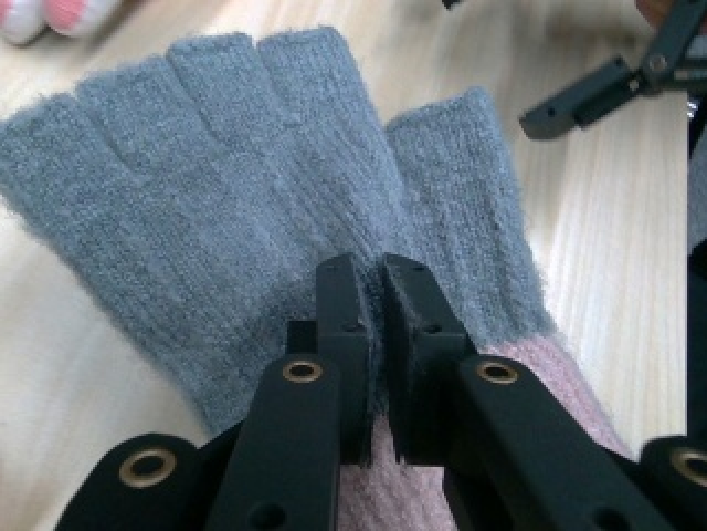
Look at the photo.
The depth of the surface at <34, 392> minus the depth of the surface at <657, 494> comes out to 99mm.
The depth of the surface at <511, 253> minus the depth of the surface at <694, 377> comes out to -179mm.
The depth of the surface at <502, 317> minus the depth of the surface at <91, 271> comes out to 38mm.
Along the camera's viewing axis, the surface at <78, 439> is 152mm out.
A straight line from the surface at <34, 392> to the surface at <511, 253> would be 159mm long.
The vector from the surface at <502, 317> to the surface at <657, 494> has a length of 81mm.
